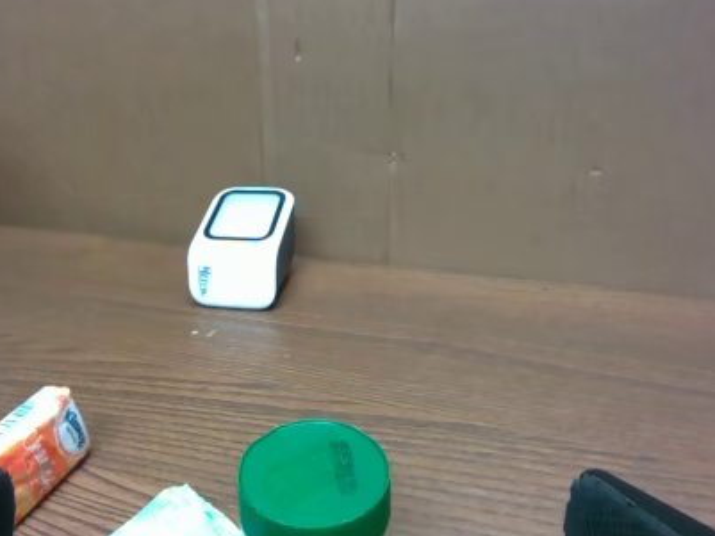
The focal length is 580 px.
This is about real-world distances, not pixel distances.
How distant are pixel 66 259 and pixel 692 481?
2.168 ft

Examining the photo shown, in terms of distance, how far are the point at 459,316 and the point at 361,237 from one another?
164mm

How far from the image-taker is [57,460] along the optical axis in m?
0.331

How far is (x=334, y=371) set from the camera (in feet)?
1.513

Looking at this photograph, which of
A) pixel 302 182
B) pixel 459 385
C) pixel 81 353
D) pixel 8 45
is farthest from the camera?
pixel 8 45

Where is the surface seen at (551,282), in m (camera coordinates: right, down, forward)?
(0.196, 0.015, 0.615)

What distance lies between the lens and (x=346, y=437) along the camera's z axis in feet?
0.868

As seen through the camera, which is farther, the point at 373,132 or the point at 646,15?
the point at 373,132

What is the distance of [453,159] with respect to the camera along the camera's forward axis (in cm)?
60.0

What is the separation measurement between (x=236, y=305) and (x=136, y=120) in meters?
0.299

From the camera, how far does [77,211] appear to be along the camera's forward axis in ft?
2.539

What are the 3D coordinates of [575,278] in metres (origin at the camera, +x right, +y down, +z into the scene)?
(0.217, 0.011, 0.609)

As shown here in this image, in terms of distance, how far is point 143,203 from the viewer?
2.412ft

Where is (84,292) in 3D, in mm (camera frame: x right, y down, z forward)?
(-293, 27, 593)

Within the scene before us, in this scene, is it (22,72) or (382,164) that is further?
(22,72)

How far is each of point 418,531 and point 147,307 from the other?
361 mm

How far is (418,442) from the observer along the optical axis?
387mm

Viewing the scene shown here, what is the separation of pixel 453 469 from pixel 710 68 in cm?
39.9

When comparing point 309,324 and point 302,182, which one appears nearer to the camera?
point 309,324

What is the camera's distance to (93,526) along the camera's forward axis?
1.024 feet

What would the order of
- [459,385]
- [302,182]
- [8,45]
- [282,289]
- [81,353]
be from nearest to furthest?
[459,385], [81,353], [282,289], [302,182], [8,45]

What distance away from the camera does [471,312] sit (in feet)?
1.825

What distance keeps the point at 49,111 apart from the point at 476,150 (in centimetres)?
54.8
